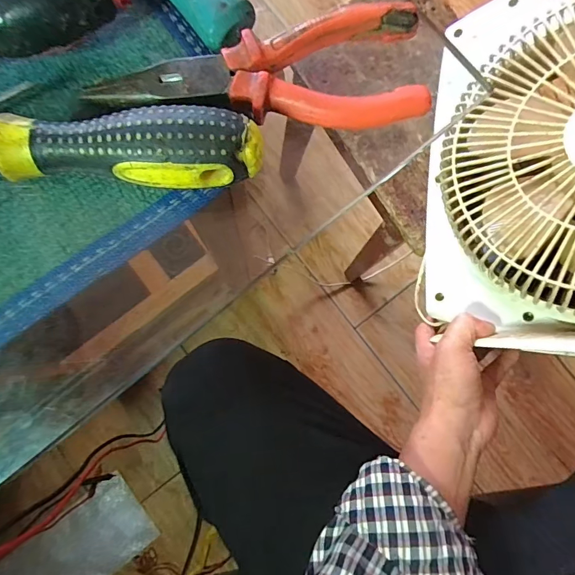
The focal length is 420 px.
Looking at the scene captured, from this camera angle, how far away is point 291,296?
791 mm

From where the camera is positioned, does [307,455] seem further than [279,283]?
No

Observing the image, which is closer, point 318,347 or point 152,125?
point 152,125

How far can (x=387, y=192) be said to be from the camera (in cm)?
48.9

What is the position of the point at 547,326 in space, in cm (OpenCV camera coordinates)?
(24.1, 3.6, 38.8)

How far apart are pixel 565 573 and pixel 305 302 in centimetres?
54.5

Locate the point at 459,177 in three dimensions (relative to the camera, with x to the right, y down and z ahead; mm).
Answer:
(154, -99, 373)

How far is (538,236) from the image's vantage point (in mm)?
336

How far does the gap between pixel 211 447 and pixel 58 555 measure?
1.257ft

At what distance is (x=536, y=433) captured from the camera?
2.545 feet

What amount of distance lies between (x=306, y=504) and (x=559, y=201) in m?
0.33

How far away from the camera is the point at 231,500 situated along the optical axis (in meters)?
0.36

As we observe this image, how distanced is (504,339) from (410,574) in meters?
0.20

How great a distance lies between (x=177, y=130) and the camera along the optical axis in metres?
0.15

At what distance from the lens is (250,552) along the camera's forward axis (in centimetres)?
34.5

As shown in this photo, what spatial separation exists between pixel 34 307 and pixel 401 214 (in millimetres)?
421

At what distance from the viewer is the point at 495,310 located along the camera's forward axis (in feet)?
1.34

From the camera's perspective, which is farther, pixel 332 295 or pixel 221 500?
pixel 332 295

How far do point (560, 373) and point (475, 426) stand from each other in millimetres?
589

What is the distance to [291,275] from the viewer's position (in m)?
0.80

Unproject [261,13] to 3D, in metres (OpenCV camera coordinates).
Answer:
(-0.056, -0.589, 0.893)

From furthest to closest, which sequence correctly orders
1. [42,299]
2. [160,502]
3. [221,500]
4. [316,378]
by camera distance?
1. [316,378]
2. [160,502]
3. [221,500]
4. [42,299]

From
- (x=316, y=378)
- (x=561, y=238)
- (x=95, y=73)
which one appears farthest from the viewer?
(x=316, y=378)
